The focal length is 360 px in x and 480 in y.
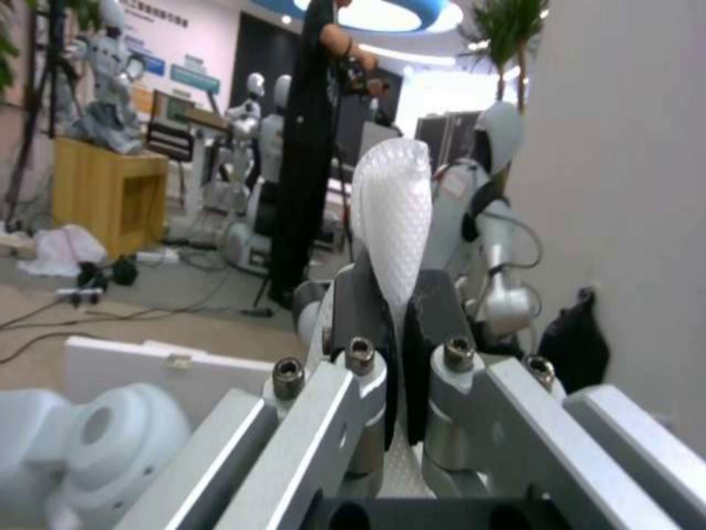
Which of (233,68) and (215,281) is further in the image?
(233,68)

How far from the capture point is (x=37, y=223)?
88.51 inches

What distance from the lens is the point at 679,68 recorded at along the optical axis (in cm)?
143.6

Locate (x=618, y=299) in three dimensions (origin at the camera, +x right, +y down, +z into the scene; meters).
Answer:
(1.152, 0.114, 1.555)

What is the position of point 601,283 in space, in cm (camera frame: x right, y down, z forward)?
(113.9, 6.4, 163.8)

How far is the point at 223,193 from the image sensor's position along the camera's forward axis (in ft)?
13.87

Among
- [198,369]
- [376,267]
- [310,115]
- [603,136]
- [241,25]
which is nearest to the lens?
[376,267]

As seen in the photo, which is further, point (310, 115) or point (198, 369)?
point (310, 115)

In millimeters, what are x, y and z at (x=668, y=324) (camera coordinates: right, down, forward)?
(1197, 169, 1360)

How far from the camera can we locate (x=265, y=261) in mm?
2845

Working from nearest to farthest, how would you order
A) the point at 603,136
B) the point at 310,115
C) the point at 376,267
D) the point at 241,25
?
the point at 376,267, the point at 603,136, the point at 310,115, the point at 241,25

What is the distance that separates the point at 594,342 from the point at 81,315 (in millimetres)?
2371

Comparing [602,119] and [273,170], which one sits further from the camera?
[273,170]

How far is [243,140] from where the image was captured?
10.411 feet

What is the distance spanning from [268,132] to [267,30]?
140.52 inches

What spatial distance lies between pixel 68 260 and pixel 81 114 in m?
0.82

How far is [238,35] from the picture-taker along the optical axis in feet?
19.07

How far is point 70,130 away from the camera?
2.29 metres

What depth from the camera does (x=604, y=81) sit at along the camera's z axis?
1750 millimetres

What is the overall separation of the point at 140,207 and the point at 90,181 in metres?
0.37

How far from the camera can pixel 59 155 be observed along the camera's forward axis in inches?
88.19

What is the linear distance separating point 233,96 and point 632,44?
5467 millimetres

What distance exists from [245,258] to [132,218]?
2.614 ft
